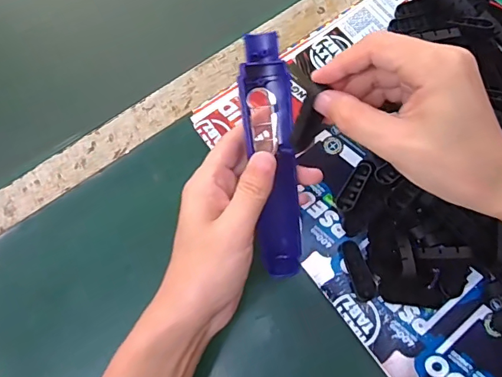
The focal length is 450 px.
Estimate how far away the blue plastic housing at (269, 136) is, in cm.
32.5
